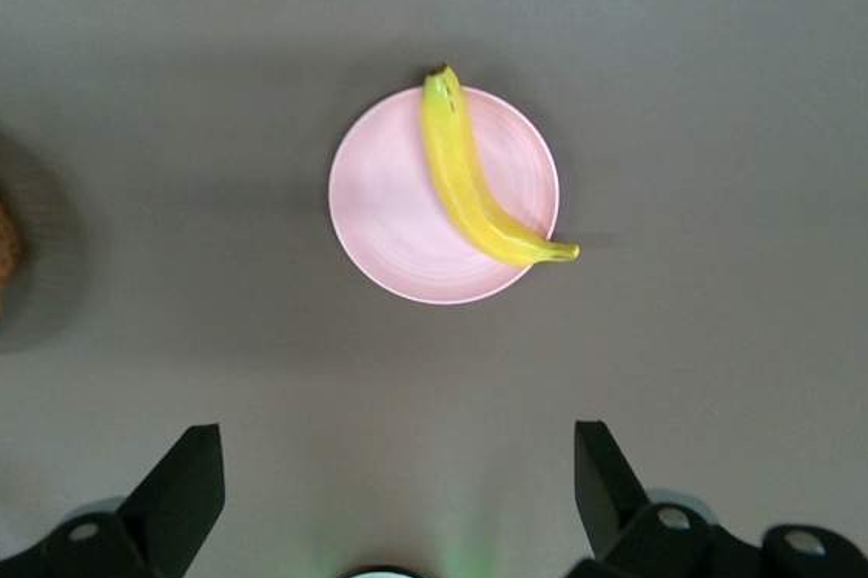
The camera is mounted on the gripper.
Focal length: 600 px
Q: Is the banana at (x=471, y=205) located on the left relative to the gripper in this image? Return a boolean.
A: false
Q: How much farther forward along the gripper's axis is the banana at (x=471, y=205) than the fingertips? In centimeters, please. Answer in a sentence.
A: Ignoring sideways offset, the banana at (x=471, y=205) is ahead of the fingertips along the gripper's axis by 33.9 centimeters.
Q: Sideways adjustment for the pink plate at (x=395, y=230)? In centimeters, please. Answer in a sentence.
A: The left-right offset of the pink plate at (x=395, y=230) with respect to the end effector is 2.5 centimeters to the left.
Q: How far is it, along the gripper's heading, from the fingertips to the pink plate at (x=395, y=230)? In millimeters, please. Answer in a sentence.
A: To be level with the pink plate at (x=395, y=230), the gripper must still advance 379 millimeters.
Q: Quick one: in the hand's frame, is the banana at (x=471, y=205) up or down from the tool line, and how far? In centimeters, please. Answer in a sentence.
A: The up/down offset of the banana at (x=471, y=205) from the tool axis, in the gripper frame, is 3.0 centimeters up.
